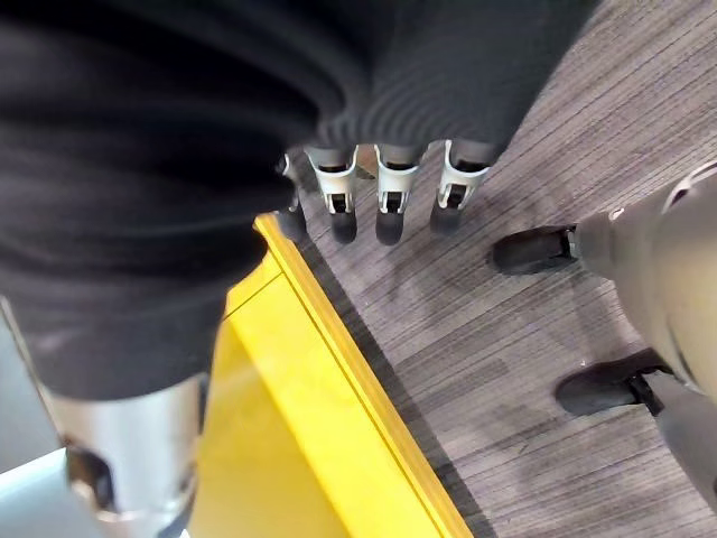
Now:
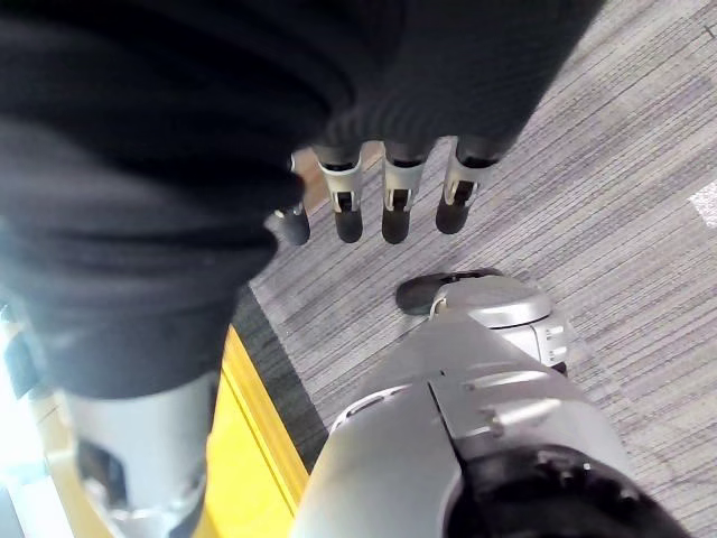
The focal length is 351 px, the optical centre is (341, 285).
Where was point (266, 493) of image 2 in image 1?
[391, 476]
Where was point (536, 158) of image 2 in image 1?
[667, 103]
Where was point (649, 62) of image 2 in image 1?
out of view
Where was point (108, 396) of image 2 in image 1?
on the gripper
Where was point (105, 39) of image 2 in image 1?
on the gripper
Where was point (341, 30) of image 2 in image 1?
on the gripper
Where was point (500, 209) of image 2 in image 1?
[621, 163]
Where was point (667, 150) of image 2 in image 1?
out of view
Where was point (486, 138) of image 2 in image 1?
on the gripper
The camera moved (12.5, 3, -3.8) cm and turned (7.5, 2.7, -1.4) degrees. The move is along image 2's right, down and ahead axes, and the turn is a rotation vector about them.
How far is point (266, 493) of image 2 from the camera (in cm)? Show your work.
Match in image 1: (391, 476)
Lens distortion: small
Corrected for the turn = (391, 476) rotated by (-7.5, -2.7, 1.4) degrees = (372, 540)
Shift in x = 372 − 266 = 106 px
Pixels from centre = 372 − 341 = 31 px
Depth = (focal length × move right − pixels from centre × move ahead) / shift = (351 × 12.5 − 31 × (-3.8)) / 106 = (4387.5 − (-117.8)) / 106 = 4505.3 / 106 = 42.5 cm
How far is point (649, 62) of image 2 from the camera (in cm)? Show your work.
Match in image 1: out of view, so can't triangulate
Depth by eye ≈ 53.6 cm
